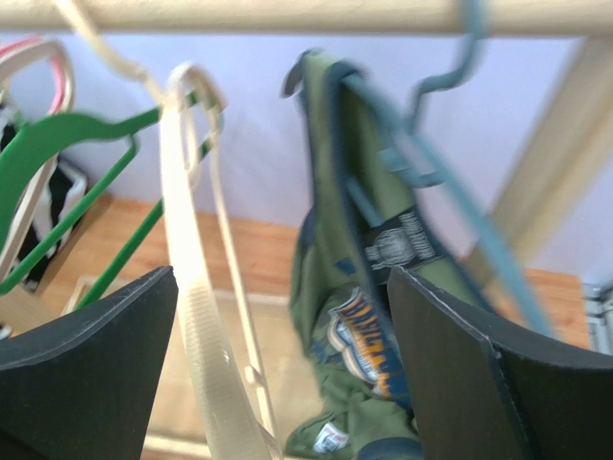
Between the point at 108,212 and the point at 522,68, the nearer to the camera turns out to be the point at 522,68.
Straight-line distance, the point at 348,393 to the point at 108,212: twenty-three inches.
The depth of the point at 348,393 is twenty-one inches.
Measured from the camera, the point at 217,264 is twenty-nine inches away.
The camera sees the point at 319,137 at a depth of thirteen inches.
